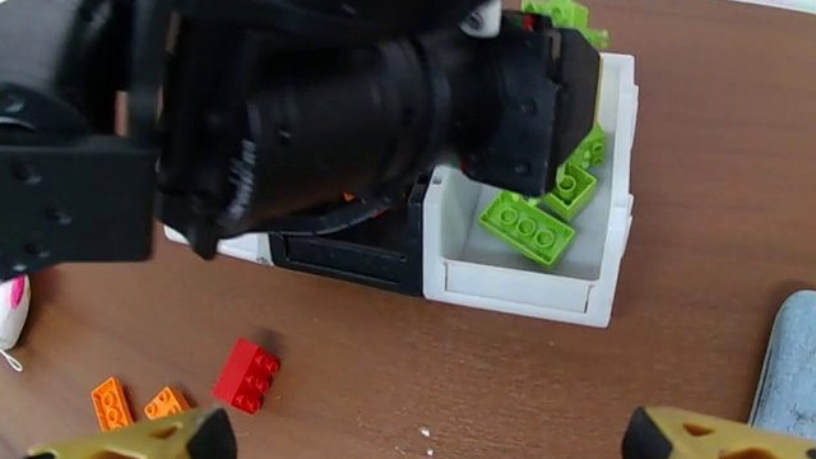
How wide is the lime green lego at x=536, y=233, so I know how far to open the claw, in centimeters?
Somewhere near 3.3 centimeters.
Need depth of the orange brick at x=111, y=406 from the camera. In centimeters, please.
The orange brick at x=111, y=406 sits about 34.8 centimeters away.
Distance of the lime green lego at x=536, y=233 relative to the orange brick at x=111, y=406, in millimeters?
374 millimeters
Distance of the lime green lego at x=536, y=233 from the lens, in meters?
It's about 0.367 meters away.
